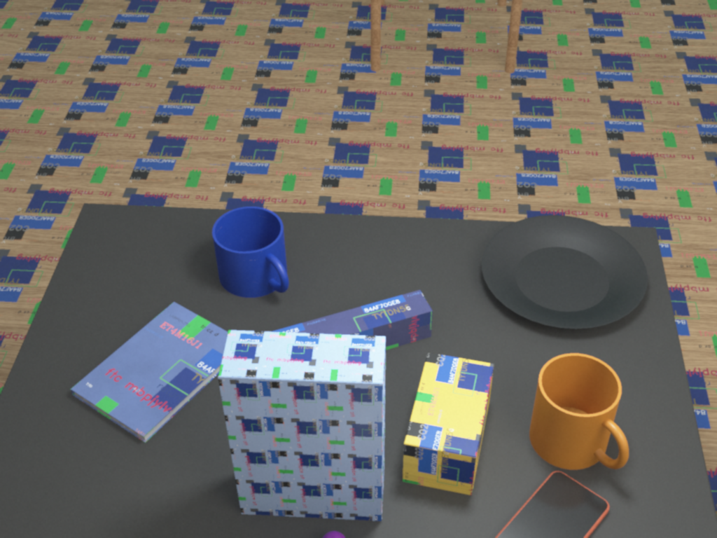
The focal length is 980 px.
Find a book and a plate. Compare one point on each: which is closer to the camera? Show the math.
Book: pixel (155, 372), depth: about 114.5 cm
Plate: pixel (564, 272), depth: about 126.9 cm
Compare the depths: 114.5 < 126.9
Closer: book
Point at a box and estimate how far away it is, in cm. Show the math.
Position in the image: (306, 422)
Edge pixels: (226, 422), (384, 428)
Span in the image = sqrt((384 - 226)^2 + (428 - 422)^2) = 158 px
Actual span: about 14.7 cm
Distance = focal length * actual span / span in the image = 980 * 14.7 / 158 = 91.2 cm
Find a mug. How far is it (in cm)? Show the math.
Position in the image: (578, 395)
Edge pixels: (577, 354), (579, 468)
Span in the image = sqrt((579 - 577)^2 + (468 - 354)^2) = 114 px
Actual span: about 12.2 cm
Distance = focal length * actual span / span in the image = 980 * 12.2 / 114 = 104.9 cm
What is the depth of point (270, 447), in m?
0.934
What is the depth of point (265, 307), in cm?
123.5
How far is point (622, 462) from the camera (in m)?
1.002
